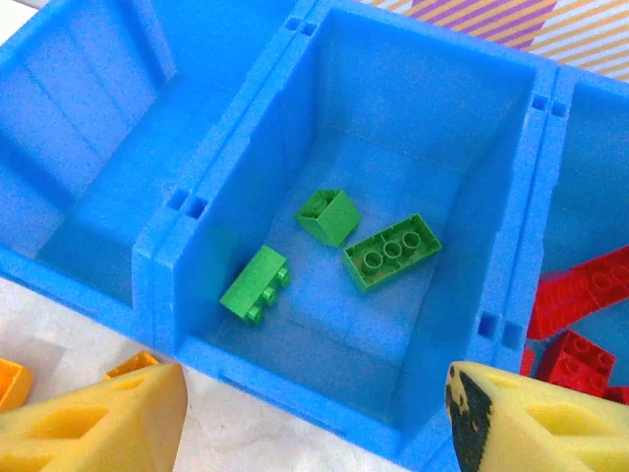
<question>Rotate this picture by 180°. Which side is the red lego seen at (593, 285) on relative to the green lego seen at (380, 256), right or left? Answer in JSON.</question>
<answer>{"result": "left"}</answer>
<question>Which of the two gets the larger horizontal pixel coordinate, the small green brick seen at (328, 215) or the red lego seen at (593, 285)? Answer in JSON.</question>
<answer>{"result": "the red lego"}</answer>
